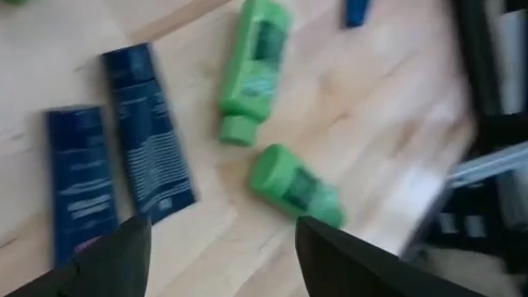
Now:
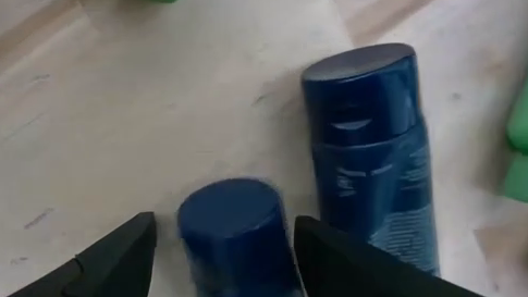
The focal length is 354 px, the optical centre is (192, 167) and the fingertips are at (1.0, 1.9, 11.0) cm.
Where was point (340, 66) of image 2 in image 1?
[118, 51]
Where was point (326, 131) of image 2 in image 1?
[113, 80]
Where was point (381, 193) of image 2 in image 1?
[142, 117]
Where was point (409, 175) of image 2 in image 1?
[156, 109]
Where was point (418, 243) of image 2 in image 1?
[173, 158]
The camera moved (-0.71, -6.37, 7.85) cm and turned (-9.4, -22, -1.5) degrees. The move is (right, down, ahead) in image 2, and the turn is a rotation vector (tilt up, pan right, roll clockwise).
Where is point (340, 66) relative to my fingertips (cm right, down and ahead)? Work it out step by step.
Same point in image 1: (118, 51)
Lens distortion: small
Corrected for the turn = (118, 51) rotated by (9.4, 22, 1.5) degrees = (260, -18)
Disparity in y = -18 − 66 = -84 px
Pixels from centre = -18 − 167 = -185 px
Depth = (focal length × move down − pixels from centre × move ahead) ÷ disparity = (354 × (-6.37) − (-185) × 7.85) ÷ (-84) = (-2254.98 − (-1452.25)) ÷ (-84) = -802.73 ÷ (-84) = 9.6 cm
Right of the camera = (x − centre x) × depth ÷ focal length = (340 − 192) × 9.6 ÷ 354 = 4.0 cm
Down from the camera = (y − centre y) × depth ÷ focal length = (66 − 167) × 9.6 ÷ 354 = -2.7 cm
From the fingertips = (right, down, depth) − fingertips = (4.0, -2.7, 9.6) − (1.0, 1.9, 11.0) = (3.0, -4.6, -1.4) cm
Is that point where the fingertips would close? no
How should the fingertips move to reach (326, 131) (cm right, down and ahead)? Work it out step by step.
Same point in image 1: (113, 80)
Lens distortion: small
Corrected for the turn = (113, 80) rotated by (9.4, 22, 1.5) degrees = (254, 15)
Disparity in y = 15 − 131 = -116 px
Pixels from centre = 15 − 167 = -152 px
Depth = (focal length × move down − pixels from centre × move ahead) ÷ disparity = (354 × (-6.37) − (-152) × 7.85) ÷ (-116) = (-2254.98 − (-1193.2)) ÷ (-116) = -1061.78 ÷ (-116) = 9.2 cm
Right of the camera = (x − centre x) × depth ÷ focal length = (326 − 192) × 9.2 ÷ 354 = 3.5 cm
Down from the camera = (y − centre y) × depth ÷ focal length = (131 − 167) × 9.2 ÷ 354 = -0.9 cm
From the fingertips = (right, down, depth) − fingertips = (3.5, -0.9, 9.2) − (1.0, 1.9, 11.0) = (2.5, -2.8, -1.8) cm
Is that point where the fingertips would close? no
